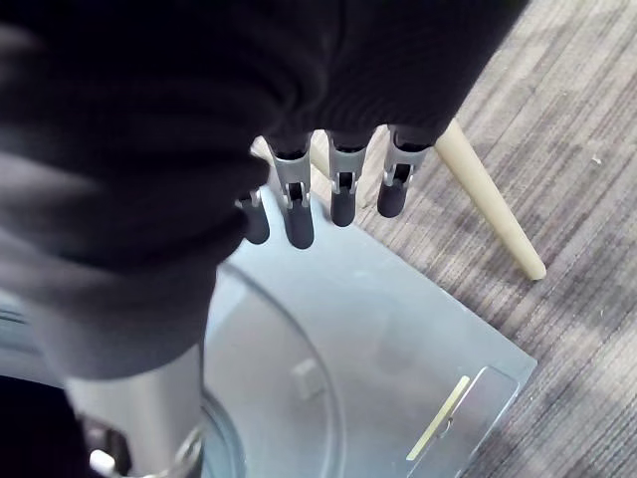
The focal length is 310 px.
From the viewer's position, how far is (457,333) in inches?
8.46

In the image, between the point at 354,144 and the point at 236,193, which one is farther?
the point at 354,144

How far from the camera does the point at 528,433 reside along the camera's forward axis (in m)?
0.31

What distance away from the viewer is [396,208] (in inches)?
6.08

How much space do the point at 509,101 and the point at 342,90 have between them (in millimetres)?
594

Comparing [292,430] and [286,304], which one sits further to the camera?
[292,430]

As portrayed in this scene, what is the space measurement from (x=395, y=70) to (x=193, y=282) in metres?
0.06

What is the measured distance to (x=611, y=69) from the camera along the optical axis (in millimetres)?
411

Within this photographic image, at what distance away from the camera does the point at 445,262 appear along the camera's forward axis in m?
0.46

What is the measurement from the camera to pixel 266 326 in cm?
15.2

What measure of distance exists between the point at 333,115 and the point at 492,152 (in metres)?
0.52

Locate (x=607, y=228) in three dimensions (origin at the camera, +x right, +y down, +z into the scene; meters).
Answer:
(0.326, -0.029, 0.336)

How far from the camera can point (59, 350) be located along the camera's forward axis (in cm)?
6.2

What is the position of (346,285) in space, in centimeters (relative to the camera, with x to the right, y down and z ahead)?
(2.2, 1.6, 16.2)

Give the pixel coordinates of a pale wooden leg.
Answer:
[489,199]

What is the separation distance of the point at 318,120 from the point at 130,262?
0.05 metres

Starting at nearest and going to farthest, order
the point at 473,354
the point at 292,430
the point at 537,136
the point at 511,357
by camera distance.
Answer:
the point at 292,430 → the point at 473,354 → the point at 511,357 → the point at 537,136

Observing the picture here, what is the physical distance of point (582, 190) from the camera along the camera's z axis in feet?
1.22
